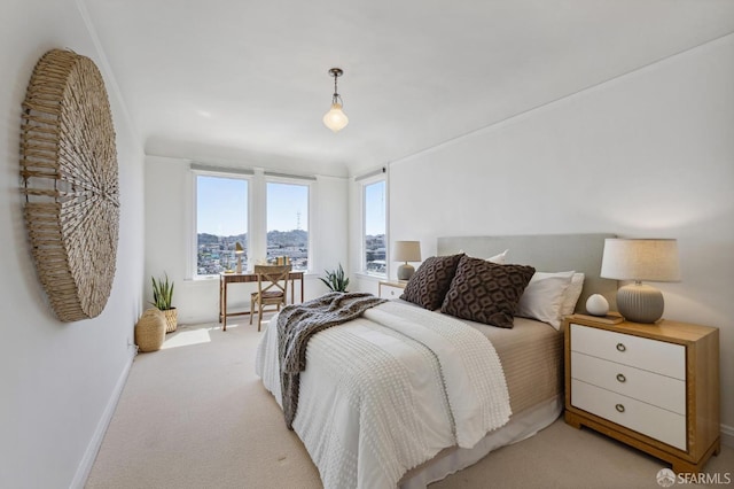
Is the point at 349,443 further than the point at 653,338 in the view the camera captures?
No

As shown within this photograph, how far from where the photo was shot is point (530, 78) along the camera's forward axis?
268cm

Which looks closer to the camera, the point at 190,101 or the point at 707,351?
the point at 707,351

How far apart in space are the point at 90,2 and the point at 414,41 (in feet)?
6.28

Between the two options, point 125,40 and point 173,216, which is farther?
point 173,216

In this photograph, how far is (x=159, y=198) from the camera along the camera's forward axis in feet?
14.6

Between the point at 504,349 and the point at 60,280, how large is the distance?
81.3 inches

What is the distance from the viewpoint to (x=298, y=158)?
5367mm

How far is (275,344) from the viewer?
249 centimetres

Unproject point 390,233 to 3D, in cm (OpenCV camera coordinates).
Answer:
(33, -15, 476)

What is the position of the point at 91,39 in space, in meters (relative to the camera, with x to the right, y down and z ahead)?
(-1.64, -1.21, 1.99)

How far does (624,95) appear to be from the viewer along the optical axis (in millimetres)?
2355

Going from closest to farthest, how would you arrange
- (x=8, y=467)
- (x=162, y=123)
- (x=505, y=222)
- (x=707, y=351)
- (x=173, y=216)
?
(x=8, y=467)
(x=707, y=351)
(x=505, y=222)
(x=162, y=123)
(x=173, y=216)

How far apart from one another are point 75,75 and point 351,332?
170 centimetres

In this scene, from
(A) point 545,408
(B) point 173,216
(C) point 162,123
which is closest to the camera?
(A) point 545,408

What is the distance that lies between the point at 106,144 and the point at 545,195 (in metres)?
3.17

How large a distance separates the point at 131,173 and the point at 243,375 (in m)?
2.19

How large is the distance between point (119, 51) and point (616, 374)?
12.5ft

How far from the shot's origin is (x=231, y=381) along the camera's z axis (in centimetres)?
280

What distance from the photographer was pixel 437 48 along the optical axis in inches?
92.2

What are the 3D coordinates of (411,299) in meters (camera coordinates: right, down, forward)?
(0.36, 0.45, 2.76)

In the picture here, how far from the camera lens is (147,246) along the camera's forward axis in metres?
4.35

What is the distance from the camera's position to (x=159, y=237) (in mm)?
4438
